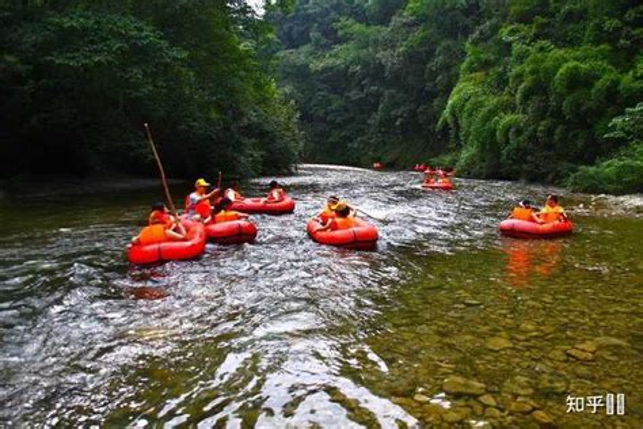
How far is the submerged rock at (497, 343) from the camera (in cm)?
470.1
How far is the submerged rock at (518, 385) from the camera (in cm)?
389.6
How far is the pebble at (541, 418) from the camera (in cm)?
346.5
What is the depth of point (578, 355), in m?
4.441
